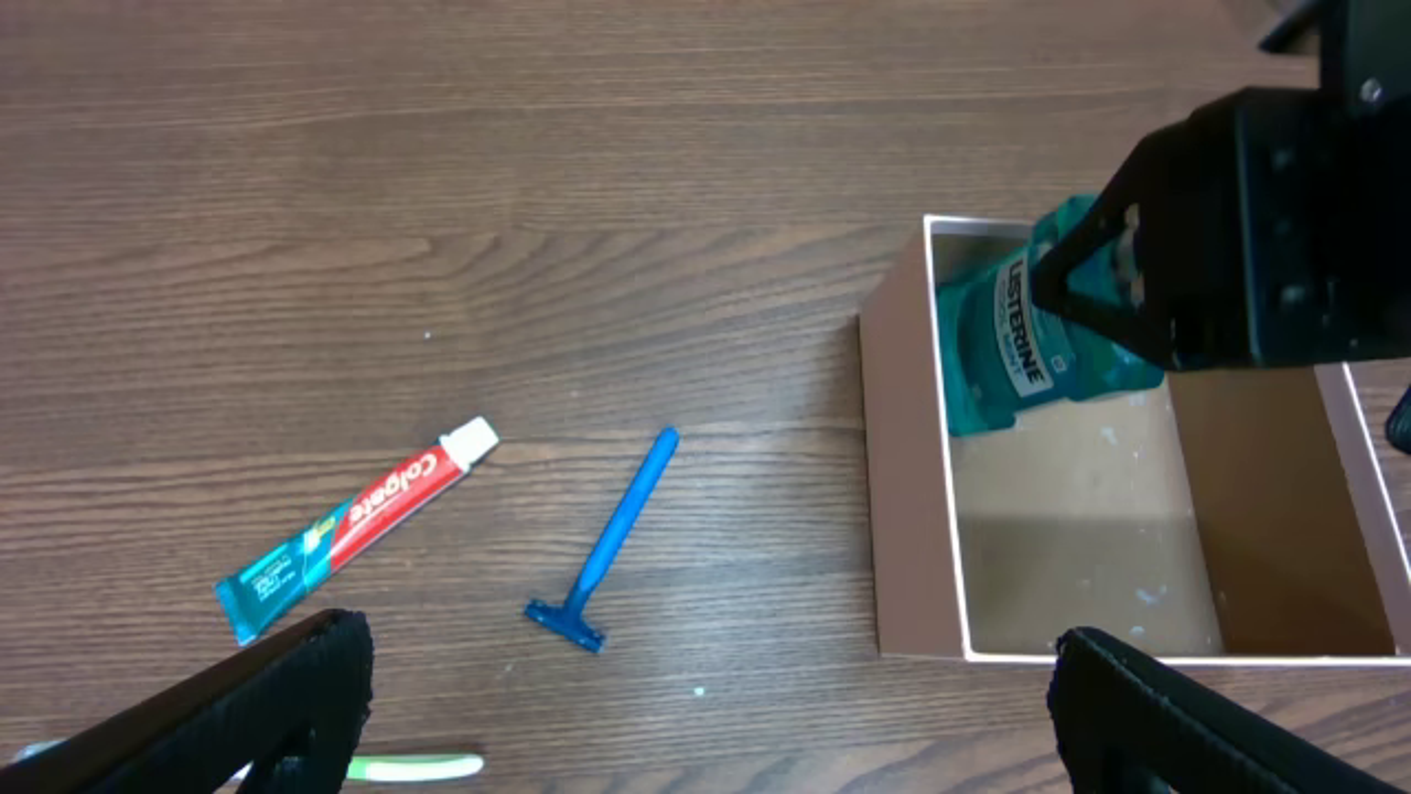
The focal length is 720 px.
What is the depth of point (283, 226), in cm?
40.3
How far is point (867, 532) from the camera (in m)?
0.37
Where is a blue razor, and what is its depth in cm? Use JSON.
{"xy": [561, 618], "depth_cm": 33.9}
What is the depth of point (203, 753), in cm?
6.6
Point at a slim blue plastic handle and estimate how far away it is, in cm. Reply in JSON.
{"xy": [633, 499], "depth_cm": 35.4}
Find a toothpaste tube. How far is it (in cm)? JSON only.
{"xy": [272, 585], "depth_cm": 33.4}
